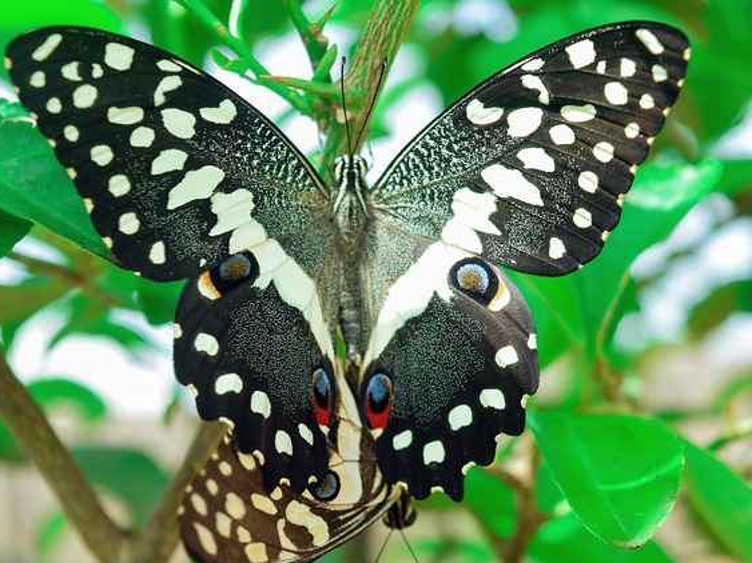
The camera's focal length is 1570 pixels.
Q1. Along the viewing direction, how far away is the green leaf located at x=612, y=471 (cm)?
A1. Roughly 23.3 centimetres.

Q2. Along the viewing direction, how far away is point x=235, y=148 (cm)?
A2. Roughly 23.9 centimetres.

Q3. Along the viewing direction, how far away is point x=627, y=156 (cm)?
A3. Roughly 23.3 centimetres.

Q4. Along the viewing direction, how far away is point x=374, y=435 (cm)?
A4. Roughly 23.7 centimetres.

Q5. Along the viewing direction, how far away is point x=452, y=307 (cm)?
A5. Roughly 24.7 centimetres.

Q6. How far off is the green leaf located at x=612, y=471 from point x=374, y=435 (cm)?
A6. Roughly 3.6 centimetres.

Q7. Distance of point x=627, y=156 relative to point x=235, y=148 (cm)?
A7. Close to 5.9 centimetres.

